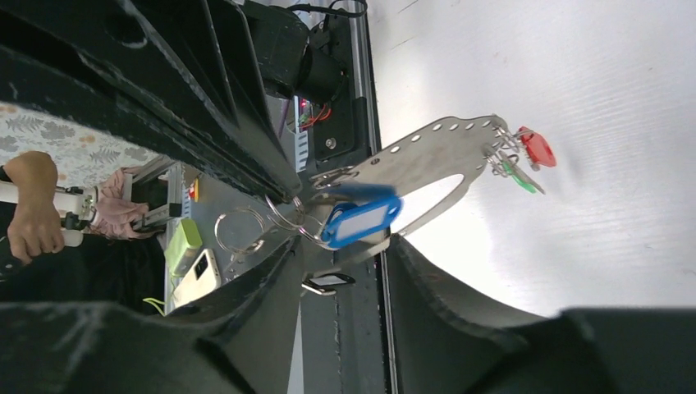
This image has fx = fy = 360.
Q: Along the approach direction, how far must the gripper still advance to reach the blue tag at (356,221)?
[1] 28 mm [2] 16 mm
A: 2
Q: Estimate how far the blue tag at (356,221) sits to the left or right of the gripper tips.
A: 5 mm to the right
